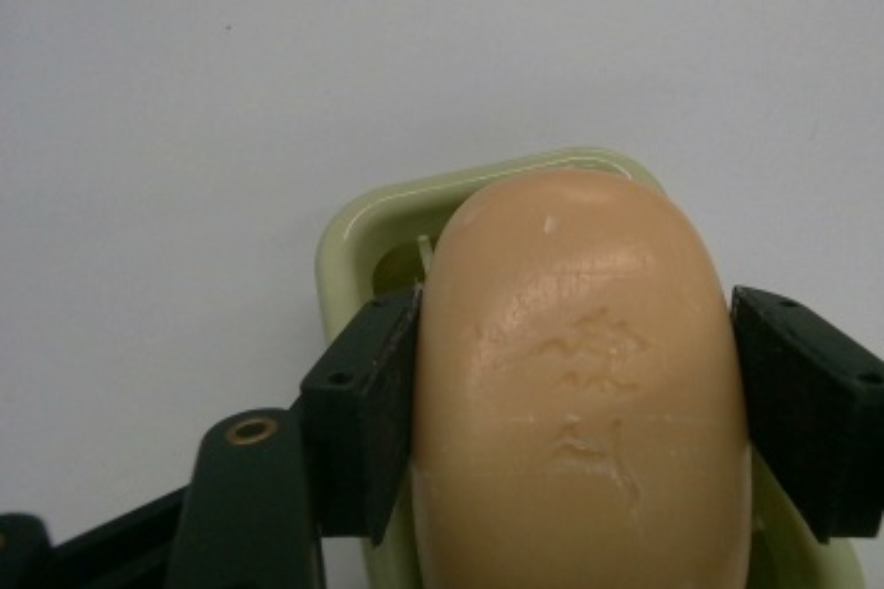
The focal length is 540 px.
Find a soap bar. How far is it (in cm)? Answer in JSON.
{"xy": [583, 472], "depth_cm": 7.2}
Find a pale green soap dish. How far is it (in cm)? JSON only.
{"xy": [381, 234], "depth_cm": 12.9}
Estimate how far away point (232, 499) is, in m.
0.06
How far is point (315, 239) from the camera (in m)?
0.16
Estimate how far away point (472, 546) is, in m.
0.07
